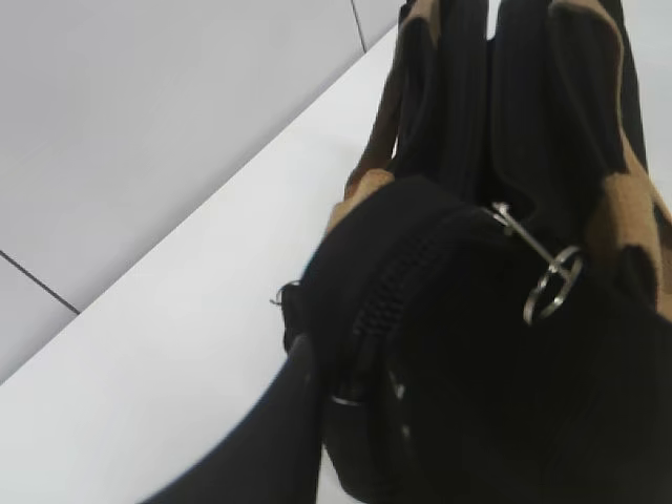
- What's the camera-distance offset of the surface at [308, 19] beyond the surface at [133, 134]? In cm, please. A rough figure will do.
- 9 cm
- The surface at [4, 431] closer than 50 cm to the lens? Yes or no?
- yes
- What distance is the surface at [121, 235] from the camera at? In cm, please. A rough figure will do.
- 45 cm
